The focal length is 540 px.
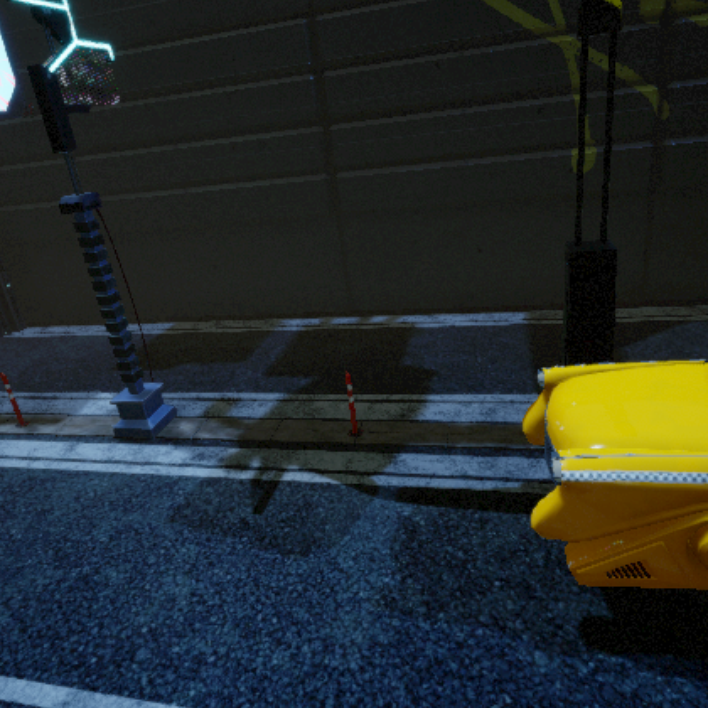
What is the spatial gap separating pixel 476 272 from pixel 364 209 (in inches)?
104

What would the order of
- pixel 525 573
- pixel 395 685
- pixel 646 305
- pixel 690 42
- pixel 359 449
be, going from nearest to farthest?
pixel 395 685
pixel 525 573
pixel 359 449
pixel 690 42
pixel 646 305

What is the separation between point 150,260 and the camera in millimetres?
12795

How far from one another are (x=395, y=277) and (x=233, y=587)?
7621mm

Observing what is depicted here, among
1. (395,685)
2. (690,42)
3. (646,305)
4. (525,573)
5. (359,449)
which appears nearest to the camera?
(395,685)

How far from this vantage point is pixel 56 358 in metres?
11.9

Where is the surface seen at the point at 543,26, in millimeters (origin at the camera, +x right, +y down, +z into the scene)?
(3212, -5566, 8869)

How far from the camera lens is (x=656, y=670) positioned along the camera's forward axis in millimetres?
4216

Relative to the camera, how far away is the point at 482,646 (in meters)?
4.56

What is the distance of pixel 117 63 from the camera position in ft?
35.3

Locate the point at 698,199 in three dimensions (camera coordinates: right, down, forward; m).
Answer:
(6.26, -2.82, 9.67)

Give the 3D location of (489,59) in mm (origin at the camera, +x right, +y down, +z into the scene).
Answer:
(2393, -5201, 9263)

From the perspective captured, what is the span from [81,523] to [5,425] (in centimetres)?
373

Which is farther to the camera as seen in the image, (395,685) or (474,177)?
(474,177)

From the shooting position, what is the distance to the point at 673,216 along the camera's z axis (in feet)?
32.4

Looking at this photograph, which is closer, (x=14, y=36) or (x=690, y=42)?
(x=690, y=42)

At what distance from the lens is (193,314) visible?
13170 mm

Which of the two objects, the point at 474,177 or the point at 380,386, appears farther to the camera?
the point at 474,177

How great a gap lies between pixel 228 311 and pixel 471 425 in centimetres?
741

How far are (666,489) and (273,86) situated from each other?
968 cm

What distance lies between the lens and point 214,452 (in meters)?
7.71

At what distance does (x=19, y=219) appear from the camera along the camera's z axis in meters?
12.9

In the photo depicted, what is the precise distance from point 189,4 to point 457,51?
5.28 metres
